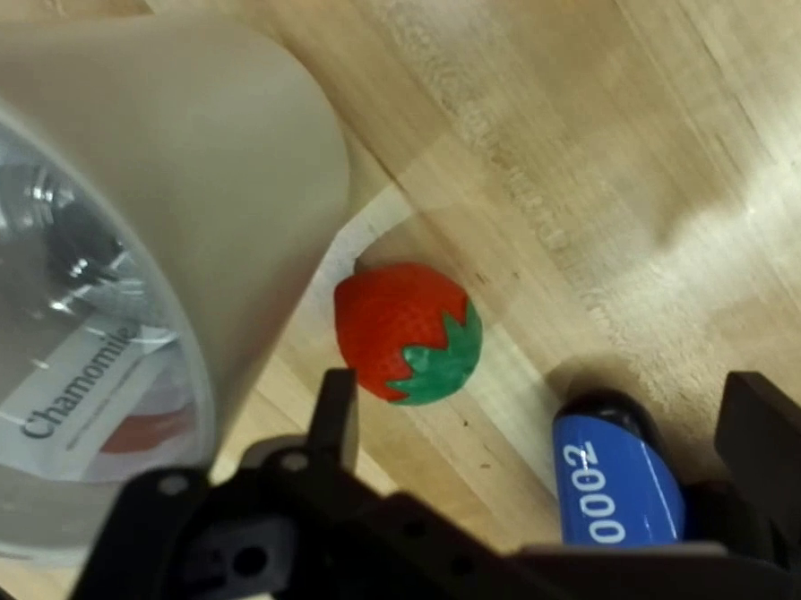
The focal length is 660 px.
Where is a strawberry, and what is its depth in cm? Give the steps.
Pixel: (409, 330)
Endpoints: (341, 350), (479, 318)
Apparent span = sqrt((479 - 341)^2 + (350 - 318)^2) = 142 px
Physical span: about 4.3 cm
Depth = focal length * physical span / apparent span = 660 * 4.3 / 142 = 20.0 cm
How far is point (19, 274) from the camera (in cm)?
16.1
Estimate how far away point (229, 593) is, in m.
0.112
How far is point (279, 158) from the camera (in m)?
0.152
